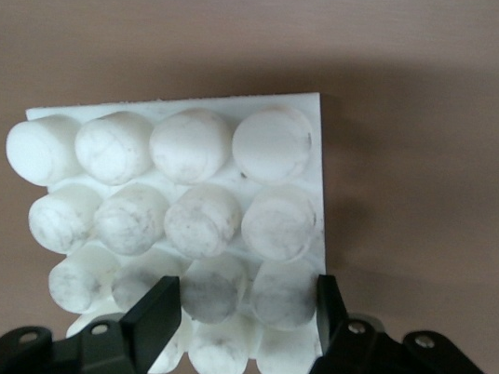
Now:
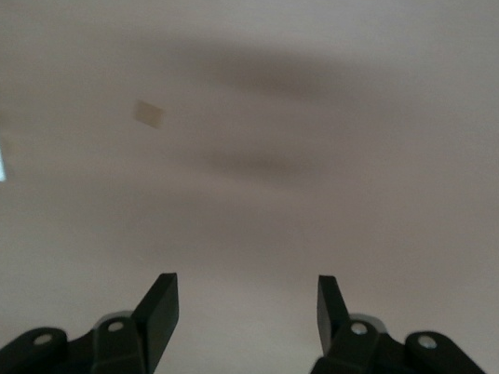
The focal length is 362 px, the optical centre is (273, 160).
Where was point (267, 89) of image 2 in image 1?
[139, 13]
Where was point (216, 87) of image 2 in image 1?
[24, 18]
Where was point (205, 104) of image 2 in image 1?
[10, 63]
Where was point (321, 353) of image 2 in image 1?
on the gripper
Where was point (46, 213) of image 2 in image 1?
out of view
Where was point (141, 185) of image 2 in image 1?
out of view
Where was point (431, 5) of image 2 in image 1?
out of view
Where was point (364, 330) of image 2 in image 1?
on the gripper
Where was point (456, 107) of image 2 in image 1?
out of view
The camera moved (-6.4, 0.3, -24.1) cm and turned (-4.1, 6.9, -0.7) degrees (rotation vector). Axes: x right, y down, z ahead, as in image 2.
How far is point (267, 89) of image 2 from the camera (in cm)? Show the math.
Same point in image 1: (139, 13)
Lens distortion: small
With the camera's turn undone = (139, 13) rotated by (4.1, -6.9, 0.7) degrees = (83, -29)
Parallax in x = 83 - 267 = -184 px
Pixels from centre = 83 - 273 = -190 px
Depth = (focal length × move right - pixels from centre × move ahead) / parallax = (362 × (-6.4) - (-190) × (-24.1)) / (-184) = (-2316.8 - 4579) / (-184) = -6895.8 / (-184) = 37.5 cm
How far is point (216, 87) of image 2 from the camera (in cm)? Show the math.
Same point in image 1: (24, 18)
Lens distortion: small
With the camera's turn undone = (24, 18) rotated by (4.1, -6.9, 0.7) degrees = (-55, -33)
Parallax in x = -55 - 216 = -271 px
Pixels from centre = -55 - 273 = -328 px
Depth = (focal length × move right - pixels from centre × move ahead) / parallax = (362 × (-6.4) - (-328) × (-24.1)) / (-271) = (-2316.8 - 7904.8) / (-271) = -10221.6 / (-271) = 37.7 cm
